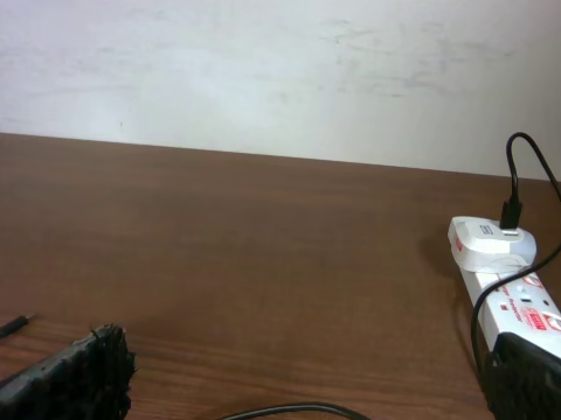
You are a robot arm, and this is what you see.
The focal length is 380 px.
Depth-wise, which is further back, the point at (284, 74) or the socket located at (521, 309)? the point at (284, 74)
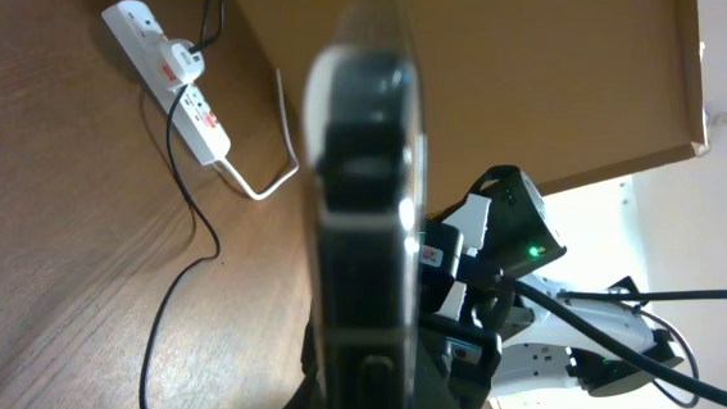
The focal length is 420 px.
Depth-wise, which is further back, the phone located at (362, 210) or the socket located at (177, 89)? the socket
